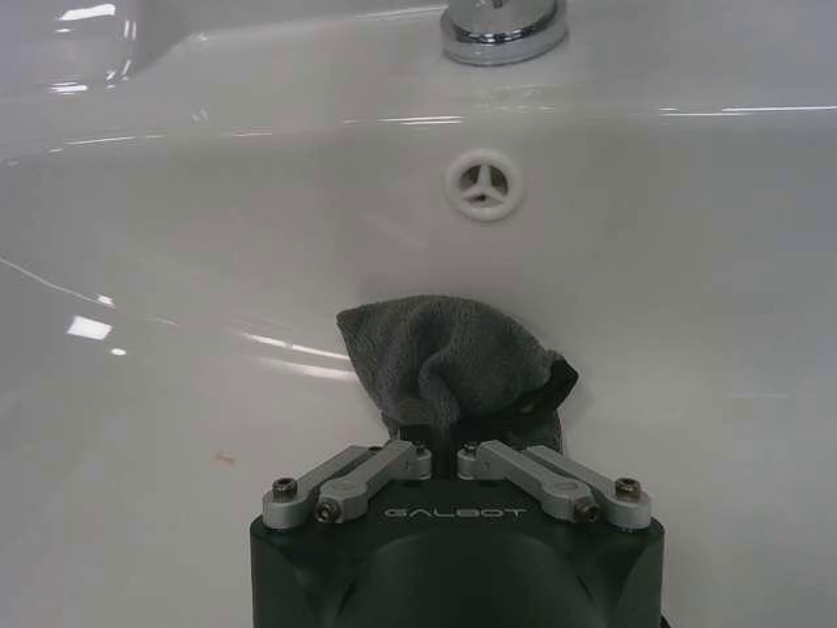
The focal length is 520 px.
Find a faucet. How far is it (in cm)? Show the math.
Location: (502, 28)
Endpoints: (442, 33), (566, 33)
Apparent size = 566 - 442 = 124 px
Physical size ≈ 4.8 cm
Distance from the camera = focal length × physical size / apparent size = 520 × 4.8 / 124 = 20.1 cm
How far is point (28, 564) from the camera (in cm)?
23.8
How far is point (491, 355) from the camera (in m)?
0.190
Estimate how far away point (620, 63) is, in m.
0.185
